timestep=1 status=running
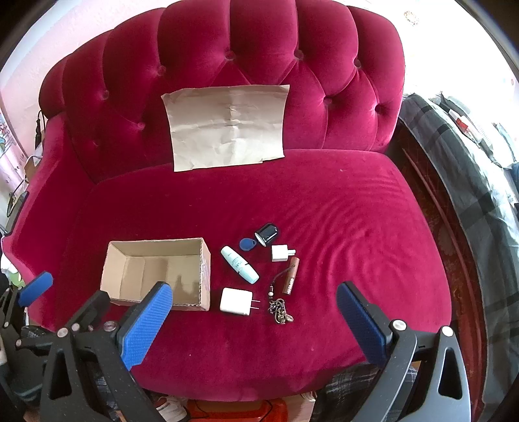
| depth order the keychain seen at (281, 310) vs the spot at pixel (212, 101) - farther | the spot at pixel (212, 101) |
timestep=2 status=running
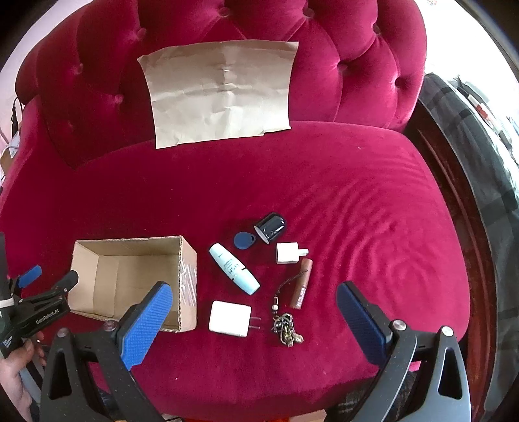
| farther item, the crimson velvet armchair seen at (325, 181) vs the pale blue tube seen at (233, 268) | the crimson velvet armchair |
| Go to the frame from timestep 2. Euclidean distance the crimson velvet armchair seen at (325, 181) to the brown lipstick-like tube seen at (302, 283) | 19.0 centimetres |
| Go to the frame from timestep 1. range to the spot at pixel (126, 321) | 6.8 centimetres |
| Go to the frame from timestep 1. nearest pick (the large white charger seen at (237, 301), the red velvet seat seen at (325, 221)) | the large white charger |
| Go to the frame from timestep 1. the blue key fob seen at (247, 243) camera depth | 40.0 centimetres |
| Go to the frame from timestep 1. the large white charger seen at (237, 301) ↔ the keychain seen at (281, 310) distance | 8.0 centimetres |
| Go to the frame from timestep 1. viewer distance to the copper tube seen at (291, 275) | 35.4 centimetres |
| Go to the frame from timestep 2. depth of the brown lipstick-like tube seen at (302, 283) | 26.5 centimetres |
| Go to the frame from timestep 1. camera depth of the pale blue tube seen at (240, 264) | 35.9 centimetres |
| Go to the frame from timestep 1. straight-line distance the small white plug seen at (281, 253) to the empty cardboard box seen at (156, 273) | 25.8 centimetres |
